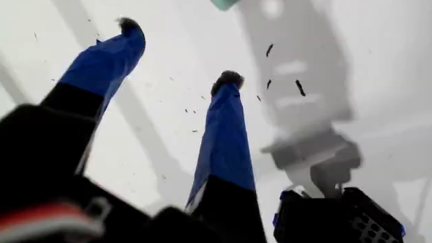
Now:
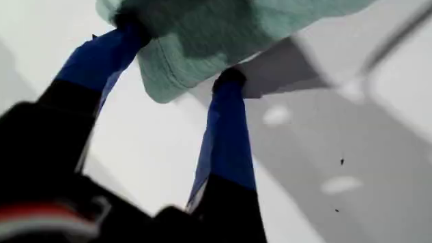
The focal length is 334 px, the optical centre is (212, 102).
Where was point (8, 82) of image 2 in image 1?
out of view
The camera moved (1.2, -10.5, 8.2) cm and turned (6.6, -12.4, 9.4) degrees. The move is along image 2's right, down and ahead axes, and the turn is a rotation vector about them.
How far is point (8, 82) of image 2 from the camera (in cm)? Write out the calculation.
Match in image 1: out of view, so can't triangulate
Estimated depth ~ 24.1 cm
